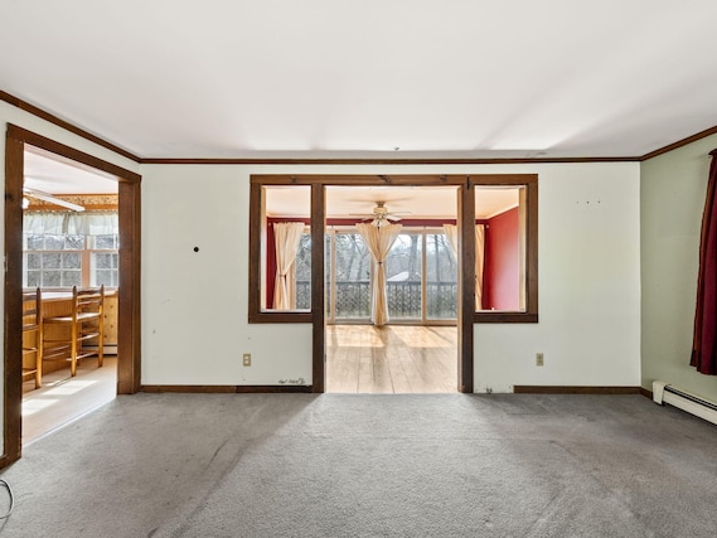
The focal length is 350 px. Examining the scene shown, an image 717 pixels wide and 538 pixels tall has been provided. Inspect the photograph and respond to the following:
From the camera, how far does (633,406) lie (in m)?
2.97

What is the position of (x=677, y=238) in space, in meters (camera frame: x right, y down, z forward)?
(2.67, -0.25, 2.87)

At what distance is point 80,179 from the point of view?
14.8 feet

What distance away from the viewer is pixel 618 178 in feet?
10.8

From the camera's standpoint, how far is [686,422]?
8.61ft

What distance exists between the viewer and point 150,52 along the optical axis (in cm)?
176

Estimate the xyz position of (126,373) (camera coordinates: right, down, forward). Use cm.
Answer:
(-216, 98, 337)

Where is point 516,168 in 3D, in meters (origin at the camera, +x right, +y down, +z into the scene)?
(1.53, -0.97, 3.36)

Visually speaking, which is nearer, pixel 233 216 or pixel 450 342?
pixel 233 216

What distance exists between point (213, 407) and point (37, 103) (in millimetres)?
2505

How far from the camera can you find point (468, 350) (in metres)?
3.35

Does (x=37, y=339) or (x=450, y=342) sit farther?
(x=450, y=342)

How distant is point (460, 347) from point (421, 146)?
75.1 inches

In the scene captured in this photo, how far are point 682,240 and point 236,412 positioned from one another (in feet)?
12.9

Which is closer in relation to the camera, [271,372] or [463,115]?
[463,115]

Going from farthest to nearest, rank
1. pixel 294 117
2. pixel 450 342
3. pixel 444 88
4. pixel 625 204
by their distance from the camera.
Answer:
pixel 450 342 > pixel 625 204 > pixel 294 117 > pixel 444 88

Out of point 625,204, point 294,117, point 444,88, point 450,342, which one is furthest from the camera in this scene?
point 450,342

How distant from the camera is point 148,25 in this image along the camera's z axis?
1568 mm

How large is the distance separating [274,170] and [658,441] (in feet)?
12.3

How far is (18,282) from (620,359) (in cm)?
481

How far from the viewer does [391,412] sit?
2.91 meters

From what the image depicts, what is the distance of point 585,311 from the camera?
3.31 meters

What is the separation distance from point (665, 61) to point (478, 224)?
18.7ft
